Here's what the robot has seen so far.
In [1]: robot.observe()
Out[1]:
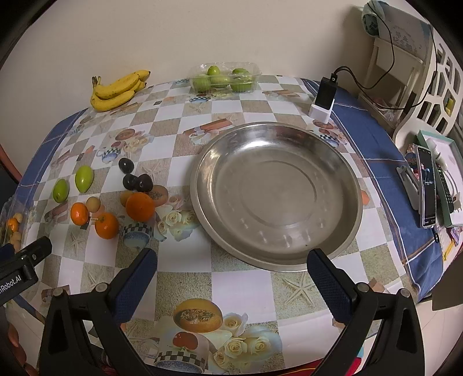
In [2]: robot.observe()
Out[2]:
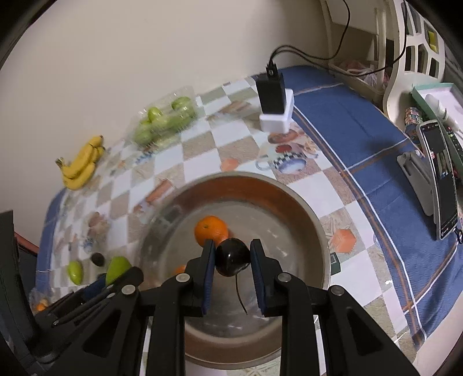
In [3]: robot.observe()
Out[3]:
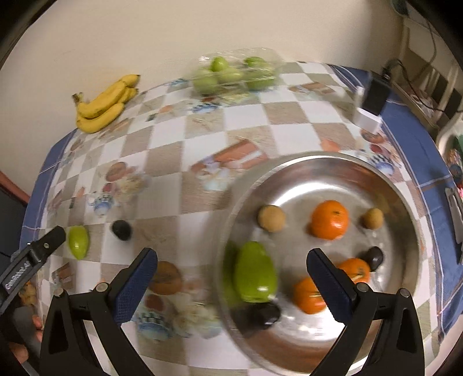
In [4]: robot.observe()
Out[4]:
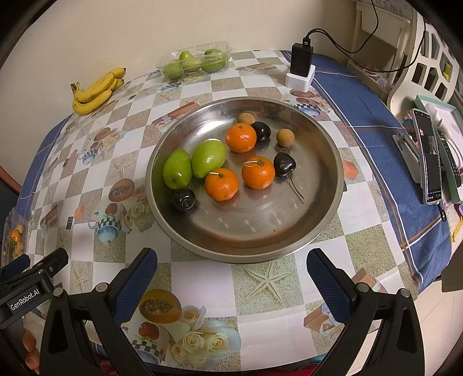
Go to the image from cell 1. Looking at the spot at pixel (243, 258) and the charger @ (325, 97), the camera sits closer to the spot at pixel (243, 258).
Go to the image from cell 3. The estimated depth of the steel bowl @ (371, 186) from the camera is 16 centimetres.
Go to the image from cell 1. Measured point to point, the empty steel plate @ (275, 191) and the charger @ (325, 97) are 26 centimetres apart.
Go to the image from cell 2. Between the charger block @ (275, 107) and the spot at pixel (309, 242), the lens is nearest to the spot at pixel (309, 242).
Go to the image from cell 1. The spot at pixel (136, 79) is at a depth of 40 centimetres.
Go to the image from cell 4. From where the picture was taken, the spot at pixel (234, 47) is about 40 centimetres away.
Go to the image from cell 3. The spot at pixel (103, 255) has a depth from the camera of 20 centimetres.
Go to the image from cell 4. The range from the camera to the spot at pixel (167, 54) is 37 centimetres.
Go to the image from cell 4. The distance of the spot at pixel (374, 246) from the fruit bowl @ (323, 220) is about 9 centimetres.
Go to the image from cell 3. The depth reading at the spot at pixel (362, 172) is 16 centimetres.
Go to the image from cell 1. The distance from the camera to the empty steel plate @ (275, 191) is 25 centimetres.
